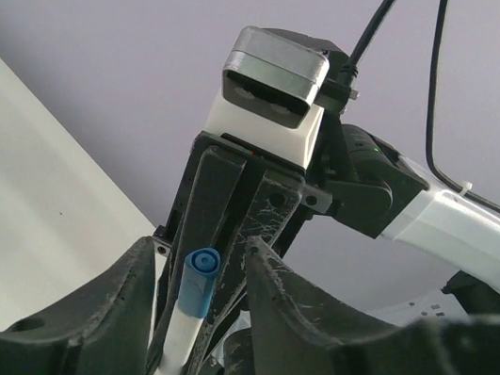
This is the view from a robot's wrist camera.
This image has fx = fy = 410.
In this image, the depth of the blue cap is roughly 14.0 cm.
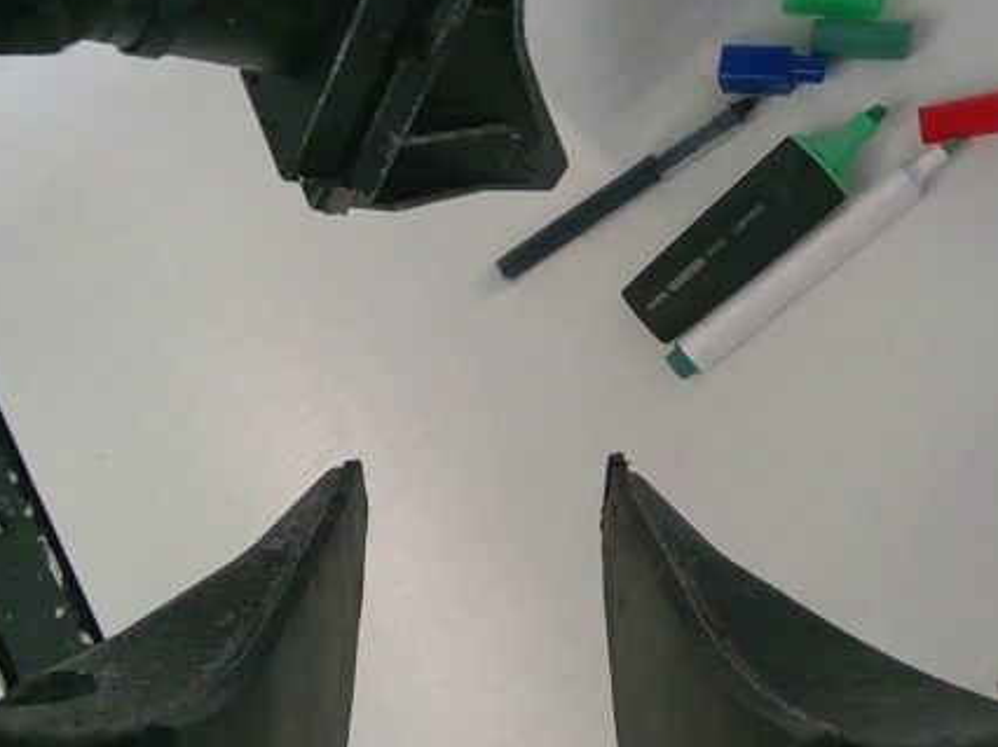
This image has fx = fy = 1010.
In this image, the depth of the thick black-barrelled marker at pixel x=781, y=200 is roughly 31.4 cm.
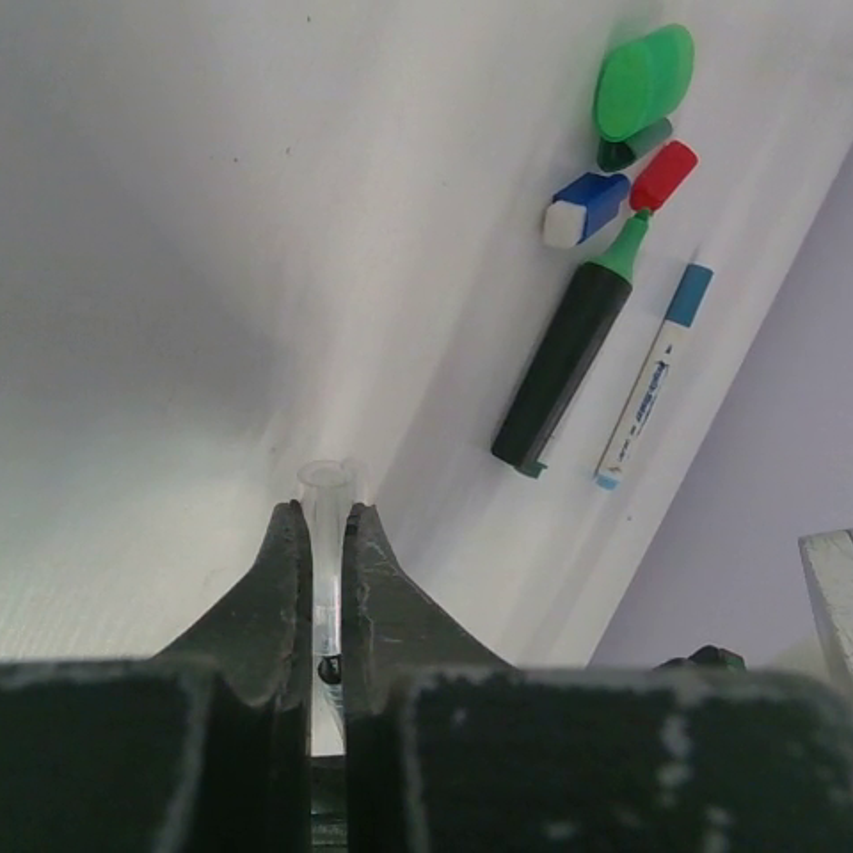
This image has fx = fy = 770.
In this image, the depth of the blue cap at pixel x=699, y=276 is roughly 37.7 cm.
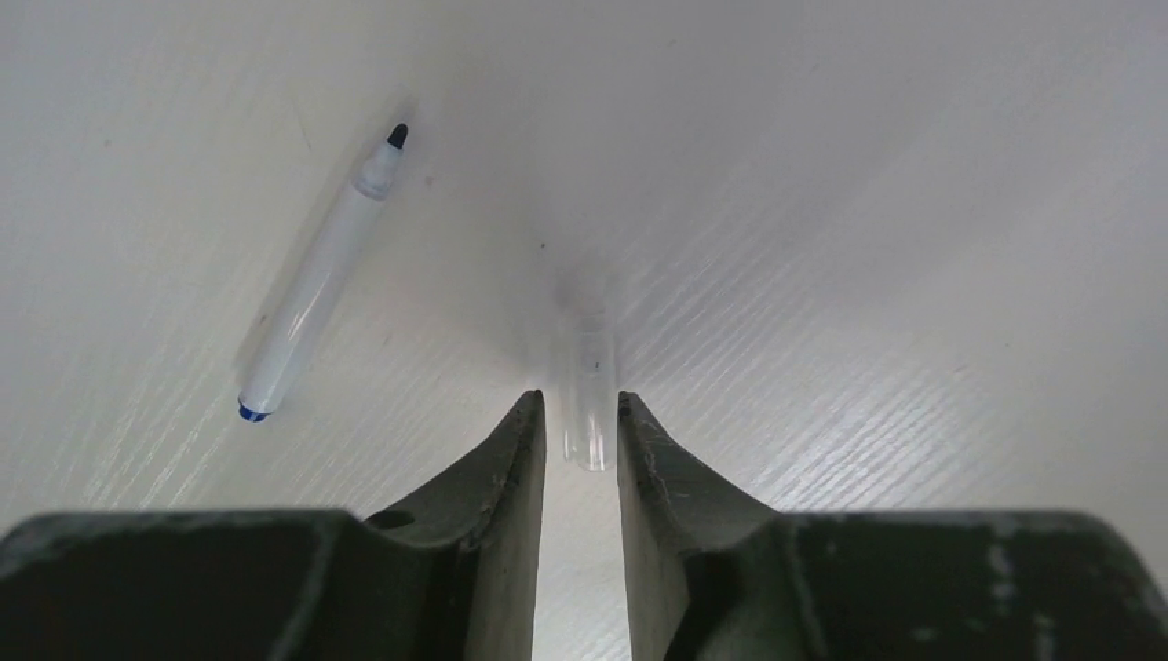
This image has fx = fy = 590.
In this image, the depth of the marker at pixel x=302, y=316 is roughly 15.1 cm.
